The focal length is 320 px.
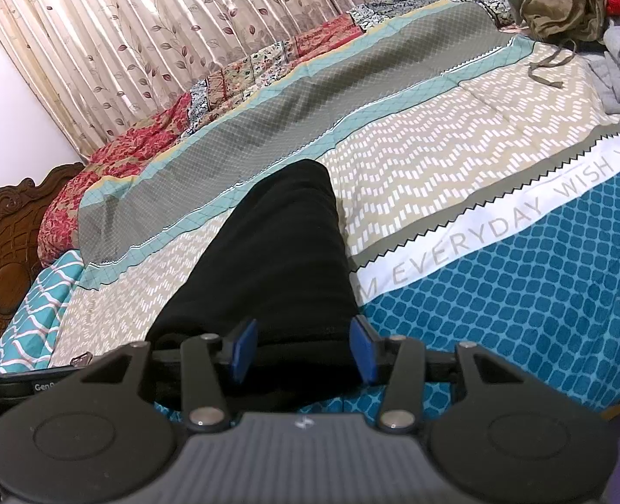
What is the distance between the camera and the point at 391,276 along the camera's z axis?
0.834 feet

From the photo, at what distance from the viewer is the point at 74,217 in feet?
2.855

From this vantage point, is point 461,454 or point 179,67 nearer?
point 461,454

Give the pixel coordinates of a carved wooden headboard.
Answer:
(1, 246)

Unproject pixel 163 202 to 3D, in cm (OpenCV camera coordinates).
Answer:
(-38.9, -13.0, 79.2)

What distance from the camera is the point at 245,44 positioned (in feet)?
3.858

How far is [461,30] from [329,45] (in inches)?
14.84

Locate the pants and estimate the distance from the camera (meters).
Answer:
(274, 246), 0.236 meters

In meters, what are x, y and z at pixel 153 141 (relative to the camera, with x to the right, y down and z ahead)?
(-0.604, -0.425, 1.092)

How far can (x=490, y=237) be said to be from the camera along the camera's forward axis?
0.218m

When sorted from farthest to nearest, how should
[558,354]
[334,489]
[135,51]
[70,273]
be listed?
[135,51] > [70,273] > [558,354] > [334,489]

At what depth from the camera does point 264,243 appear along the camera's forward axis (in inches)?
9.56

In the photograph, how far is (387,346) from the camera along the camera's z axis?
0.313 feet

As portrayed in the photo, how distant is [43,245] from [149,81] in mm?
877

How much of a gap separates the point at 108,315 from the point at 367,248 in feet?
1.768

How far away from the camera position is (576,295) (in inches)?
5.88

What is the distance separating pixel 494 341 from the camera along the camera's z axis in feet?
0.550

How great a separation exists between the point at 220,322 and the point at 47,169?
1.606m

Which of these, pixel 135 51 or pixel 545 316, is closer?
pixel 545 316
